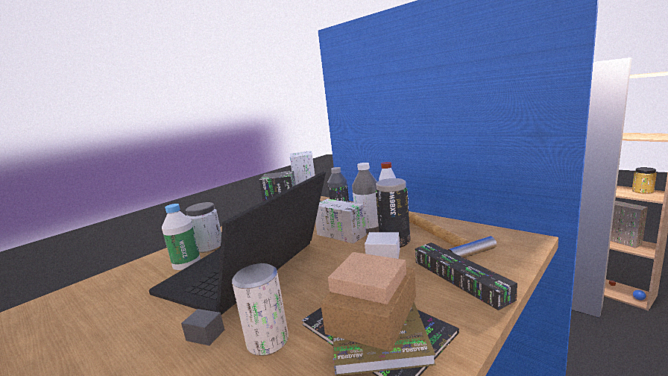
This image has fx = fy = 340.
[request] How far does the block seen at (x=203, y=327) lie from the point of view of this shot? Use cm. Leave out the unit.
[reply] 53.1
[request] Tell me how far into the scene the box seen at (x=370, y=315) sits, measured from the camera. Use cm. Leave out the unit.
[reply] 44.6
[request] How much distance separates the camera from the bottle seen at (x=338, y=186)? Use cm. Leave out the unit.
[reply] 104.7
